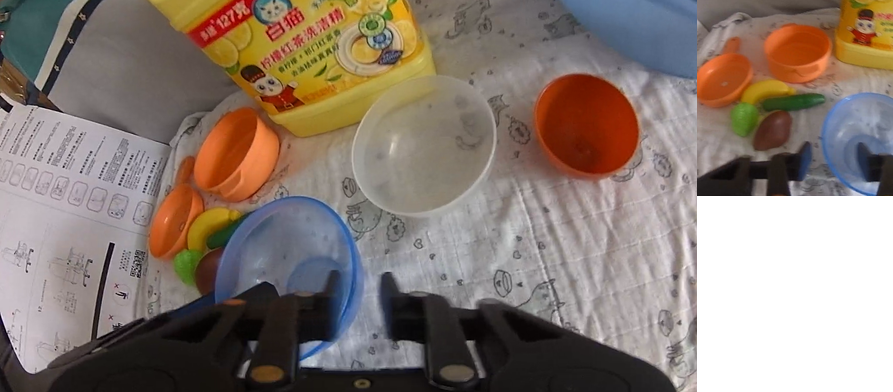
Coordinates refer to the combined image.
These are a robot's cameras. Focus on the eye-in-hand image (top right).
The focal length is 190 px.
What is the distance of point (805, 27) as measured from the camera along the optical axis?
0.899ft

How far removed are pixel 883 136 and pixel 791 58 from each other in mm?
166

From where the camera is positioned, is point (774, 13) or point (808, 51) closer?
point (808, 51)

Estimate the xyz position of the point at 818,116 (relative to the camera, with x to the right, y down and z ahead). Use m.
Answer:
(0.028, 0.022, 0.223)

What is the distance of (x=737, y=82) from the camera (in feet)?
0.83

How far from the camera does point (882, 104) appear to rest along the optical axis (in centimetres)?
17.7

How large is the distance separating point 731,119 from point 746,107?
0.02 m

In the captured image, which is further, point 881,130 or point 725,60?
point 725,60

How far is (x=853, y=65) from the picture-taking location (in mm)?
264

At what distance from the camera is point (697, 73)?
253 mm

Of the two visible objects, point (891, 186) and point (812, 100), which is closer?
point (891, 186)

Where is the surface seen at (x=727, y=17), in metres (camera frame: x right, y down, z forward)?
(-0.169, -0.191, 0.401)

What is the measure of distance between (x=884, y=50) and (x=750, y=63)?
0.615 ft

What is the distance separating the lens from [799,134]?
211mm

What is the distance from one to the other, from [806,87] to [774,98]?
0.149 feet

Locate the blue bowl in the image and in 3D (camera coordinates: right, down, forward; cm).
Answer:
(871,138), at (8.7, 4.7, 19.7)

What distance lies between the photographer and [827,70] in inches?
10.36

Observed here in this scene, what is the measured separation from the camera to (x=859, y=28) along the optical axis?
0.21 metres
